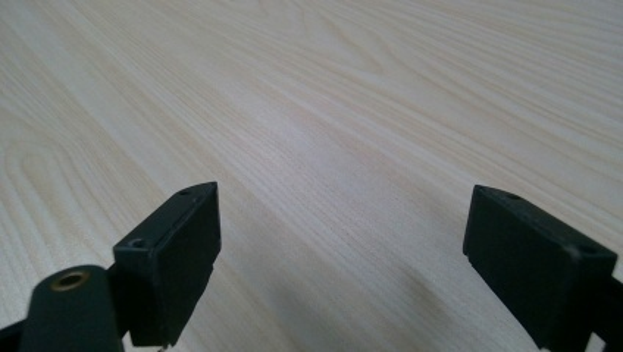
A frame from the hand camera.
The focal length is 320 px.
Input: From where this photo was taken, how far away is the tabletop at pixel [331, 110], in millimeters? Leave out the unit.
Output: 169
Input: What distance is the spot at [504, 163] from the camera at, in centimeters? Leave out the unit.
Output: 14.8
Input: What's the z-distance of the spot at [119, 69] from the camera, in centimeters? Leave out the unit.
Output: 19.3
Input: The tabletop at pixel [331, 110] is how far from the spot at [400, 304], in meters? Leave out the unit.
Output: 0.100
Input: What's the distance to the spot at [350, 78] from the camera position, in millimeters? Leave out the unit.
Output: 183
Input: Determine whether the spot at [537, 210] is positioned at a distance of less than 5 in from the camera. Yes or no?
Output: yes
